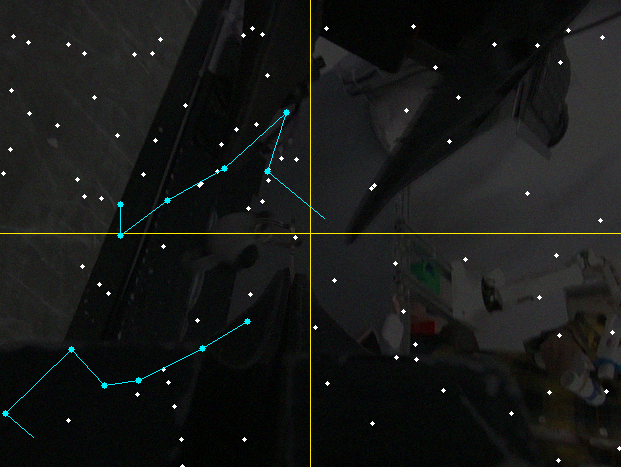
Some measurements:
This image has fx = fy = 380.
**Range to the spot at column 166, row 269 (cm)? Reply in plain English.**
Roughly 40.5 cm.

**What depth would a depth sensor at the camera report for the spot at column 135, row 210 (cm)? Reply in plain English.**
Roughly 39.6 cm from the viewpoint.

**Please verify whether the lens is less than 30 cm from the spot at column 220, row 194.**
no

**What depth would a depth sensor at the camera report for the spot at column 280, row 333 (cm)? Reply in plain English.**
The camera is 8.8 cm from the spot at column 280, row 333.

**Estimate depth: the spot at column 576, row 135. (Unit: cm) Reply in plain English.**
Looks like 104.7 cm.

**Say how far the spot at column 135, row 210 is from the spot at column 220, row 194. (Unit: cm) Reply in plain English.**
Estimated: 11.2 cm.

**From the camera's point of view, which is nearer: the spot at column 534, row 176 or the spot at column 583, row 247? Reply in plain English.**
The spot at column 534, row 176, I think.

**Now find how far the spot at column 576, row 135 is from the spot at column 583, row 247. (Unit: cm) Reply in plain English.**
Somewhere around 69.0 cm.

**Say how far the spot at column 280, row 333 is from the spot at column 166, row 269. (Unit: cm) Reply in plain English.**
I get 34.8 cm.

